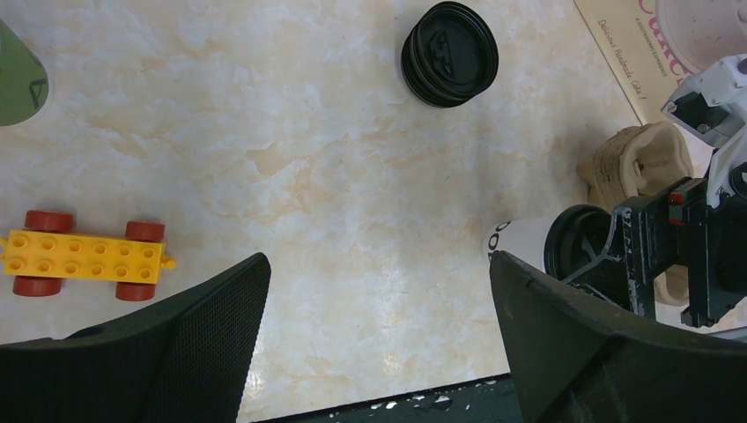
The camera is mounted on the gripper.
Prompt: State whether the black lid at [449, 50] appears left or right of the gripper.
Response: right

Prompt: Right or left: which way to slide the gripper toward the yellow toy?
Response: left

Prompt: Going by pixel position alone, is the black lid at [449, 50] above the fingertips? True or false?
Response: true

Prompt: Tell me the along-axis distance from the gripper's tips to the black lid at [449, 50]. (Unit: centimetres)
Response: 27.9 cm

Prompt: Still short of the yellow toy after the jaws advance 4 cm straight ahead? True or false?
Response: true

